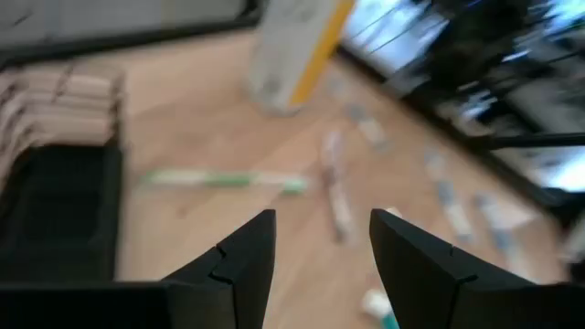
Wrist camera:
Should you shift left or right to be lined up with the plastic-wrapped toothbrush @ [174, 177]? Left.
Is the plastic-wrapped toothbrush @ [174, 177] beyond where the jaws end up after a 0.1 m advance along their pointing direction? Yes.
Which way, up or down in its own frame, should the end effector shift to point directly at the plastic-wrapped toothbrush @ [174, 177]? Down.
